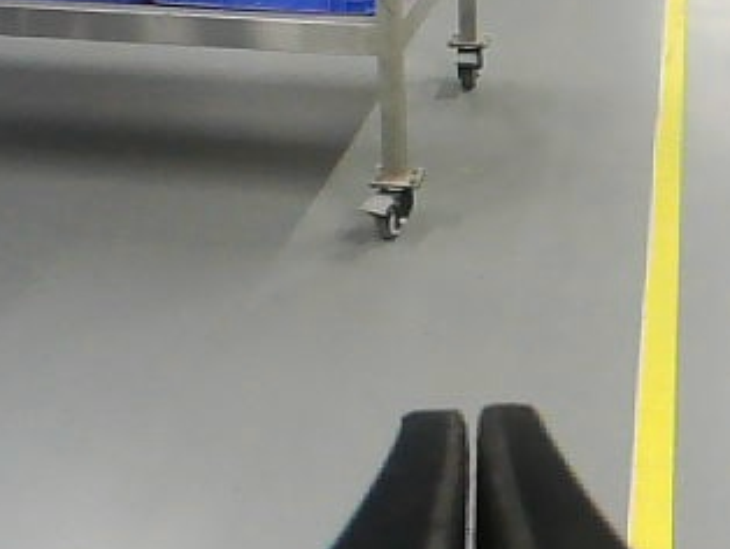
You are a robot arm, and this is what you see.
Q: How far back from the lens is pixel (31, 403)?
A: It's 1.56 meters away.
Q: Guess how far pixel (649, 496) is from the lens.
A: That's 1.48 meters.
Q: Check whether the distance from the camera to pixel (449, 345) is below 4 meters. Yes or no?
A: Yes.
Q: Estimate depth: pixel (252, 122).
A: Somewhere near 2.33 meters.
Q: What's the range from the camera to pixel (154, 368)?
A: Maybe 1.62 meters.
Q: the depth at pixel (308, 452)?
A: It's roughly 1.44 meters from the lens.
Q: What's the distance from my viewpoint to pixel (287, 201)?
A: The camera is 2.03 meters from pixel (287, 201).
